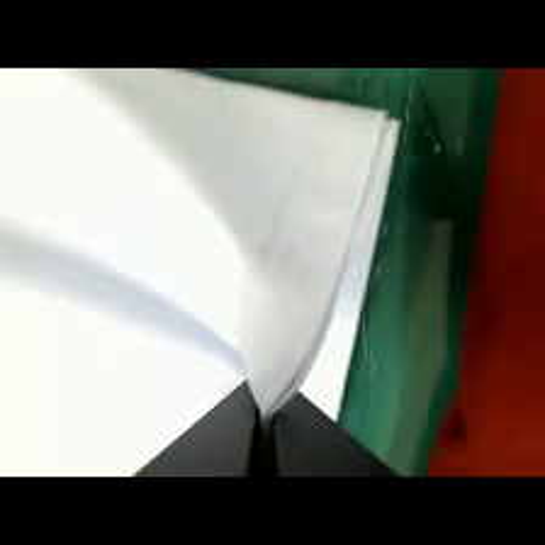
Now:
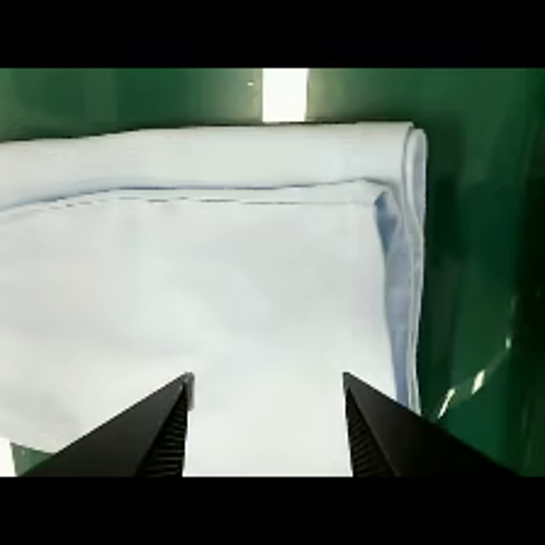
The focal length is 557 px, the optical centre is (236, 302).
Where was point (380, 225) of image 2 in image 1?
moved
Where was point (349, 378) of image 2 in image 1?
on the gripper
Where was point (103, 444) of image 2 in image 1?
on the gripper
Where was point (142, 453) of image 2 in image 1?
on the gripper
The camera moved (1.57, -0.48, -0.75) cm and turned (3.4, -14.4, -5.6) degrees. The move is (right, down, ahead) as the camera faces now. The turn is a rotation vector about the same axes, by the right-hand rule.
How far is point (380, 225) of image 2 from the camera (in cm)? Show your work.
Match in image 1: it moved, so can't triangulate
Estimated depth ≈ 21.6 cm
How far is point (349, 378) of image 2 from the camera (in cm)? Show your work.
Match in image 1: it moves with the camera, so can't triangulate
Estimated depth ≈ 16.1 cm
